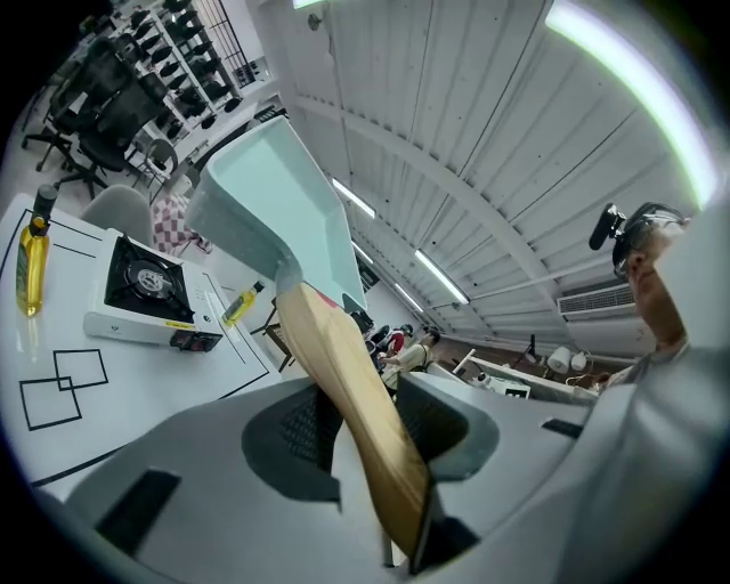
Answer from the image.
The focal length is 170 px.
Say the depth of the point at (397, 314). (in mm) 4966
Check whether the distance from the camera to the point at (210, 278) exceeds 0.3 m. yes
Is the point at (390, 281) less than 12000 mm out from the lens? yes
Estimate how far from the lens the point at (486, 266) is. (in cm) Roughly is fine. 222
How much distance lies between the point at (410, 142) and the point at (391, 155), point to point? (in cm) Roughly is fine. 45
